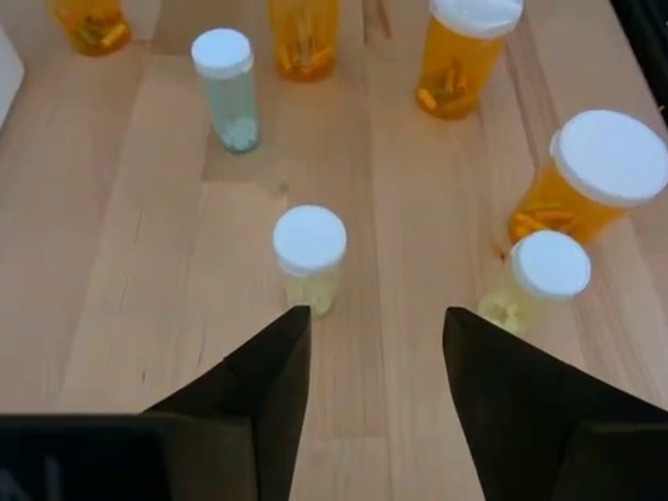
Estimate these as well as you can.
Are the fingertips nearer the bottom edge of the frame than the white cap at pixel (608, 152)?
Yes

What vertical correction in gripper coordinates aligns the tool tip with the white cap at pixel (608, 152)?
3.2 cm up

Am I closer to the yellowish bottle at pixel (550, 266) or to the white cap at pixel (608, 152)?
The yellowish bottle

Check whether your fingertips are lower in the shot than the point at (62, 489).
No

